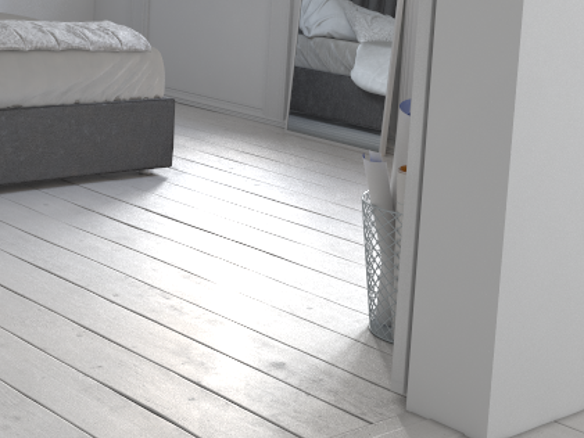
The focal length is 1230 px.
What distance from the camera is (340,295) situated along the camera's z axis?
3.56 m

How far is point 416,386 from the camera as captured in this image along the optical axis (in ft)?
8.97

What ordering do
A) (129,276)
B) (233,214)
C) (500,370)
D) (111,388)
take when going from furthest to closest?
(233,214) > (129,276) > (111,388) > (500,370)

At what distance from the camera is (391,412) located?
275 cm

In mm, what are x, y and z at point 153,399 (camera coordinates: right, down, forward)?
(-302, 391, 2733)

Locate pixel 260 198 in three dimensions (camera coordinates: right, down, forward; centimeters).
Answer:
(-12, -8, 471)

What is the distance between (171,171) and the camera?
5109mm

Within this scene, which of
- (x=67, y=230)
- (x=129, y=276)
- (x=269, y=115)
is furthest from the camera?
(x=269, y=115)

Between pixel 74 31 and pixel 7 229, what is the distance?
98cm

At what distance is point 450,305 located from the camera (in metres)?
2.63

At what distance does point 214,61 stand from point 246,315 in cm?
360

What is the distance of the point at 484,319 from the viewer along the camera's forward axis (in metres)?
2.57

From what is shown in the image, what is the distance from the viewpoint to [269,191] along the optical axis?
483cm

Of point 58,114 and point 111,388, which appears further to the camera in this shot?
point 58,114

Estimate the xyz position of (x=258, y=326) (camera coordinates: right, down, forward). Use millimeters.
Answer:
(-87, 278, 3257)

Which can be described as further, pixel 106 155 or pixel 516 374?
pixel 106 155

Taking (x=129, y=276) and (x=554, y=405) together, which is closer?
(x=554, y=405)

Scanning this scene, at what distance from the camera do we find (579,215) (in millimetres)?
2671

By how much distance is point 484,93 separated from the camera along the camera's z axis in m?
2.49

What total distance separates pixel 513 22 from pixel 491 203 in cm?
37

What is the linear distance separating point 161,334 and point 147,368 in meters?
0.24

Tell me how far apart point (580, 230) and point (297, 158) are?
2928 millimetres

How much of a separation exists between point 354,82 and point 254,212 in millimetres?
1528
